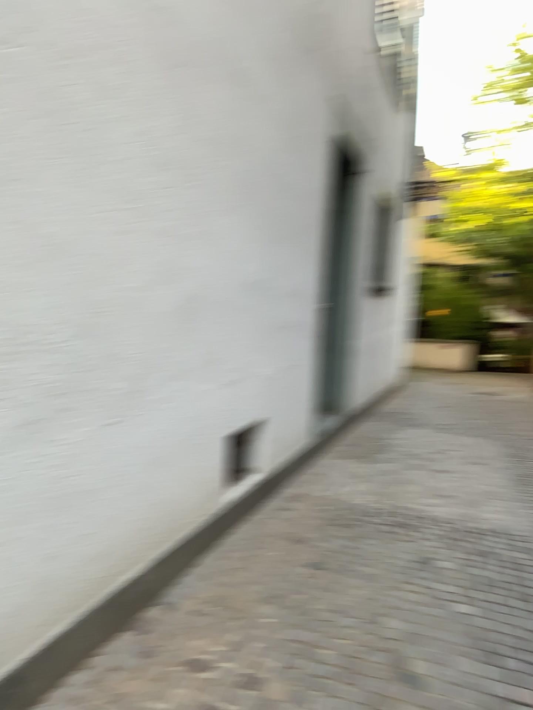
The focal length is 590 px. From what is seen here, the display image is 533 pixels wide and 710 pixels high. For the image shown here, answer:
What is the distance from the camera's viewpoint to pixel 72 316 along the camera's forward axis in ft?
6.56

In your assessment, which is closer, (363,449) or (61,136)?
(61,136)

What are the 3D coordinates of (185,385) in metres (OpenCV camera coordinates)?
(-0.31, 0.15, 2.31)

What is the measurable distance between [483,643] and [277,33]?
2.85 metres

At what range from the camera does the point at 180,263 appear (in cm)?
220

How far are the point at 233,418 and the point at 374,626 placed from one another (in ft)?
3.50

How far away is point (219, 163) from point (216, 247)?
0.33 m

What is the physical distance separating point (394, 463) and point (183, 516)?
8.66 feet

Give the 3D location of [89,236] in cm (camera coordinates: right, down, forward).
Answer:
(-60, -38, 200)

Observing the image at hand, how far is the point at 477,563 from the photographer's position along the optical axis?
10.8 feet

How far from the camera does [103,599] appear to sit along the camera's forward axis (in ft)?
6.97

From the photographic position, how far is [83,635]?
213 centimetres

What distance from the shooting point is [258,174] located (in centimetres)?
272

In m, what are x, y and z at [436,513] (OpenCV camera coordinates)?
(1.14, 1.11, 3.98)

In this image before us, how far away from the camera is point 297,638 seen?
7.69ft

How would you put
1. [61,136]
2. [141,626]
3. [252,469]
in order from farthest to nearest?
[252,469]
[141,626]
[61,136]

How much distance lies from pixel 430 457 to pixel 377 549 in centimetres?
164

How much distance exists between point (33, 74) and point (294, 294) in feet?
6.02

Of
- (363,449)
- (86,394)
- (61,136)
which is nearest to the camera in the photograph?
(61,136)

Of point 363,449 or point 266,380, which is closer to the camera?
point 266,380

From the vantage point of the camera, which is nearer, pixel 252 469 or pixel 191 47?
pixel 191 47

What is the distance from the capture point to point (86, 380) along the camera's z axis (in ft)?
6.72

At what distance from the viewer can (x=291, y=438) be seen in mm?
3799
